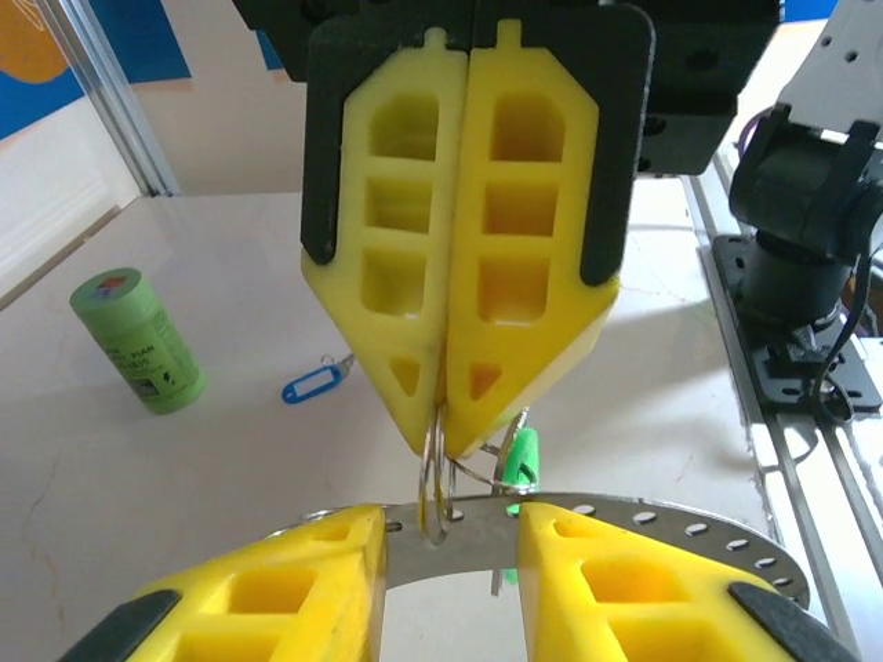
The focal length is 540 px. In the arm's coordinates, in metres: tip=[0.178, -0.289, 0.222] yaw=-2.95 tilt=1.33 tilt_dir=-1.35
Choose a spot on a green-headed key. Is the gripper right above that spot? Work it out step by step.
Green-headed key: at (520, 455)
Going straight down, the gripper lands at: (451, 532)
Offset right in the picture ≈ 0.014 m
Offset up in the picture ≈ 0.018 m
Picture right, in the arm's axes = (cos(yaw), sin(yaw)) = (cos(-2.95), sin(-2.95)) = (-0.982, -0.190)
Picture up, in the arm's axes = (-sin(yaw), cos(yaw)) = (0.190, -0.982)
Move = offset right × picture right + offset up × picture up = 0.014 × (-0.982, -0.190) + 0.018 × (0.190, -0.982) = (-0.010, -0.020) m
New position = tip + move = (0.178, -0.289) + (-0.010, -0.020) = (0.168, -0.309) m
Length of the move = √((-0.010)² + (-0.020)²) = 0.022 m
Lined up (within 0.02 m)? 0.022 ≥ 0.02, so no
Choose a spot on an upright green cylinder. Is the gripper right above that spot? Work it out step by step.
Upright green cylinder: at (138, 341)
Going straight down, the gripper lands at: (451, 532)
Offset right in the picture ≈ -0.238 m
Offset up in the picture ≈ 0.238 m
Picture right, in the arm's axes = (cos(yaw), sin(yaw)) = (cos(-2.95), sin(-2.95)) = (-0.982, -0.190)
Picture up, in the arm's axes = (-sin(yaw), cos(yaw)) = (0.190, -0.982)
Move = offset right × picture right + offset up × picture up = -0.238 × (-0.982, -0.190) + 0.238 × (0.190, -0.982) = (0.279, -0.188) m
New position = tip + move = (0.178, -0.289) + (0.279, -0.188) = (0.457, -0.477) m
Length of the move = √(0.279² + (-0.188)²) = 0.336 m
Lined up (within 0.02 m)? 0.336 ≥ 0.02, so no
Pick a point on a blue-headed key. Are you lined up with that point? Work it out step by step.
Blue-headed key: at (311, 384)
Going straight down, the gripper lands at: (451, 532)
Offset right in the picture ≈ -0.137 m
Offset up in the picture ≈ 0.251 m
Picture right, in the arm's axes = (cos(yaw), sin(yaw)) = (cos(-2.95), sin(-2.95)) = (-0.982, -0.190)
Picture up, in the arm's axes = (-sin(yaw), cos(yaw)) = (0.190, -0.982)
Move = offset right × picture right + offset up × picture up = -0.137 × (-0.982, -0.190) + 0.251 × (0.190, -0.982) = (0.182, -0.220) m
New position = tip + move = (0.178, -0.289) + (0.182, -0.220) = (0.360, -0.509) m
Length of the move = √(0.182² + (-0.220)²) = 0.286 m
Lined up (within 0.02 m)? 0.286 ≥ 0.02, so no
